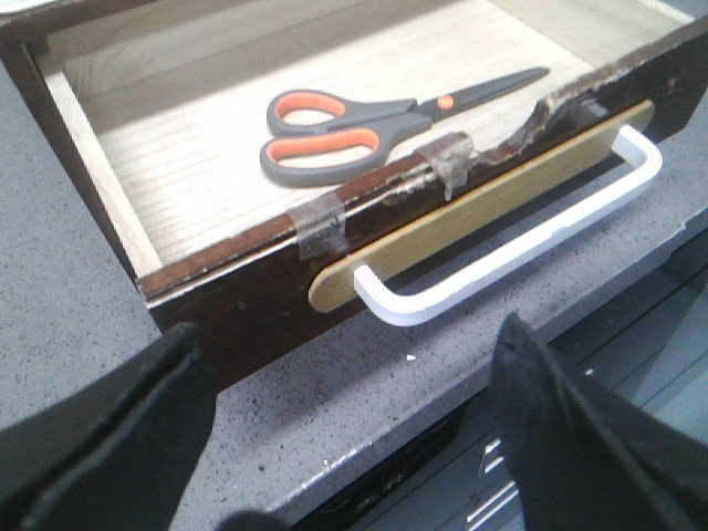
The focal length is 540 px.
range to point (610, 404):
8.2 centimetres
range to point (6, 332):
39.4 centimetres
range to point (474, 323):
37.0 centimetres
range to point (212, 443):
32.8 centimetres
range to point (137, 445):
8.3 centimetres
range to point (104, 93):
35.7 centimetres
